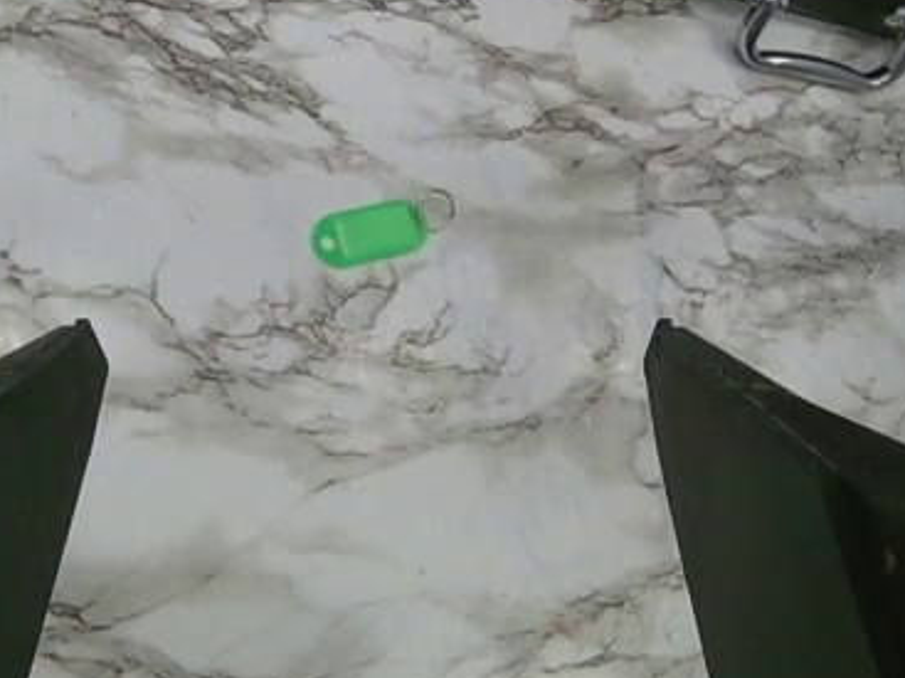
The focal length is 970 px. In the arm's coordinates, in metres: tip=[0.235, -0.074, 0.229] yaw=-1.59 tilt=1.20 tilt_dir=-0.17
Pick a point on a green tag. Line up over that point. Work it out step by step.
Green tag: pixel (388, 230)
Spot straight below the gripper: (180, 450)
Gap right in the picture: about 0.076 m
Gap up in the picture: about 0.088 m
Picture right, in the arm's axes = (cos(yaw), sin(yaw)) = (cos(-1.59), sin(-1.59)) = (-0.019, -1.000)
Picture up, in the arm's axes = (-sin(yaw), cos(yaw)) = (1.000, -0.019)
Move = gap right * picture right + gap up * picture up = 0.076 * (-0.019, -1.000) + 0.088 * (1.000, -0.019) = (0.087, -0.078) m
New position = tip + move = (0.235, -0.074) + (0.087, -0.078) = (0.322, -0.152) m
Distance to move = sqrt(0.087^2 + (-0.078)^2) = 0.117 m
Already lined up (within 0.02 m)? 0.117 >= 0.02, so no
